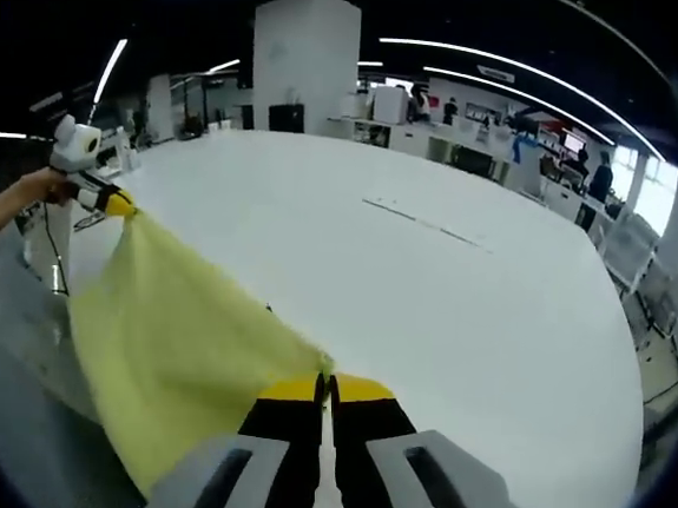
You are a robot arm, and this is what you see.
the point at [488, 157]/the point at [252, 196] closer to camera: the point at [252, 196]
camera range to the point at [247, 290]: 11 inches
depth reading for the point at [364, 172]: 28 inches
camera distance difference the point at [171, 79] vs the point at [381, 252]: 140 inches
the point at [491, 206] depth value: 24 inches
